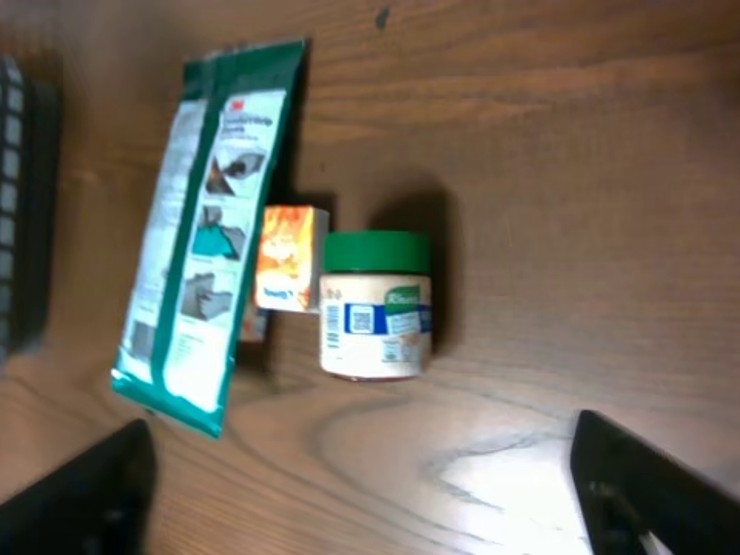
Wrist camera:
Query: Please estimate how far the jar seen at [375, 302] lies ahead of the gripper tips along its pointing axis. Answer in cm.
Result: 17.1 cm.
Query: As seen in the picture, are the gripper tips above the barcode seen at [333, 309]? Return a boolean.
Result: False.
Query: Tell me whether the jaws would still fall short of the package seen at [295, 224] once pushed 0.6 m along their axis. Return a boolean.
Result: False
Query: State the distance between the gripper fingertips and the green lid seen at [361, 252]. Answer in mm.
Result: 188 mm.
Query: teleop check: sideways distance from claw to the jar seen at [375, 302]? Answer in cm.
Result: Right by 1.0 cm.
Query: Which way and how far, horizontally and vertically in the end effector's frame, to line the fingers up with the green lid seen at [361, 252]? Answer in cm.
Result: Right by 0.3 cm, then down by 3.2 cm.
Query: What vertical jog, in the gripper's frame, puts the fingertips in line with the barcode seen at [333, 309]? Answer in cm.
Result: Down by 6.4 cm.
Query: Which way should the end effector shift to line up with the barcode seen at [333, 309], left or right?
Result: Left.
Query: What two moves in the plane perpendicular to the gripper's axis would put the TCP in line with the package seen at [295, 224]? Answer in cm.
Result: Left by 4.3 cm, then down by 4.2 cm.
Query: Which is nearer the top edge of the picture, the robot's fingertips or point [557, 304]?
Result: Point [557, 304].
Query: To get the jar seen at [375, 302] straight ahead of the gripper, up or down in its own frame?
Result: Down.
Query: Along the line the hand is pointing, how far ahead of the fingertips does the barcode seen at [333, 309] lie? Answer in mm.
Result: 178 mm.
